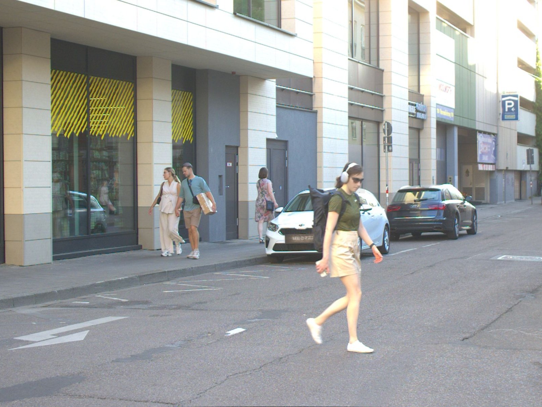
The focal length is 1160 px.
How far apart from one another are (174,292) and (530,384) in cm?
889

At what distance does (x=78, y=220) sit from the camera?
22.7 m

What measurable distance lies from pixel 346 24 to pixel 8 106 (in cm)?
1728

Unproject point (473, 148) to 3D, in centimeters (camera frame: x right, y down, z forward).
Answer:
(1156, -310, 6625)

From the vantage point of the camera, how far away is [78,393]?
8.91 m

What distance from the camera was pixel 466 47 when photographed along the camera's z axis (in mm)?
53257

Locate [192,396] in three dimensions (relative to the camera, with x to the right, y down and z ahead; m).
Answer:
(-0.59, 1.46, 8.84)

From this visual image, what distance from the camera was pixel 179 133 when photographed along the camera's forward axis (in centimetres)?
2361

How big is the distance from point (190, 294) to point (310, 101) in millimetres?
15485

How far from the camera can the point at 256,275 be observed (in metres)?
20.8

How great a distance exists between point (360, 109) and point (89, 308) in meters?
21.3

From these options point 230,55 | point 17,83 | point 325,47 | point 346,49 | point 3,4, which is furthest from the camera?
point 346,49

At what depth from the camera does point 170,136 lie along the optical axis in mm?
23279

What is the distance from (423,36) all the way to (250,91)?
21474mm

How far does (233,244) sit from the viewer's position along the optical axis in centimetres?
2660

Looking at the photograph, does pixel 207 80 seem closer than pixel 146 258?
No

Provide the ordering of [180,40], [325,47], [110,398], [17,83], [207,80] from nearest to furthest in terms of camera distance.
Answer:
1. [110,398]
2. [17,83]
3. [180,40]
4. [207,80]
5. [325,47]

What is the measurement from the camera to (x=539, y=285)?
18534mm

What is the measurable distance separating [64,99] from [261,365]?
10.1 metres

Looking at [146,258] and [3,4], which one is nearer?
[3,4]

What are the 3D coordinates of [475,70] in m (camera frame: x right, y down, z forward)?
(9.73, -6.30, 55.23)

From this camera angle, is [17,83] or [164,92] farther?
[164,92]

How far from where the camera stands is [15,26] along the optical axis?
1770cm
